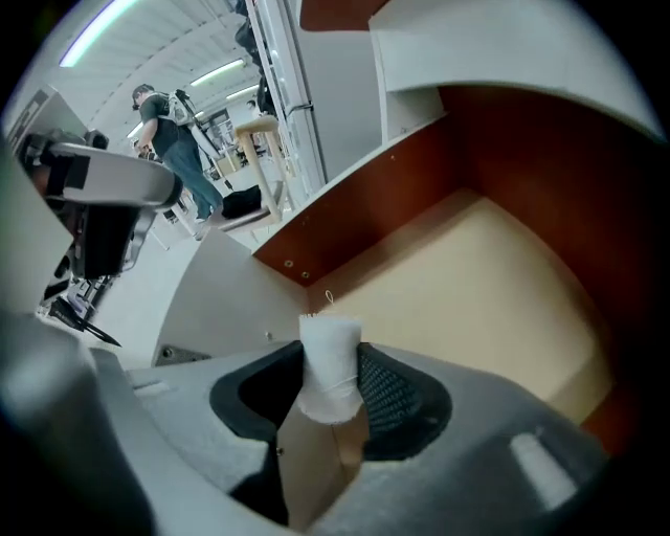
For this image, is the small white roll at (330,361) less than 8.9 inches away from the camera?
Yes.
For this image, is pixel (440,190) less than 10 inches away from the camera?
Yes.
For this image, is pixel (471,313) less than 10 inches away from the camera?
Yes.
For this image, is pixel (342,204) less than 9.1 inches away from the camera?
Yes.
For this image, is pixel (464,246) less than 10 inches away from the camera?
Yes.
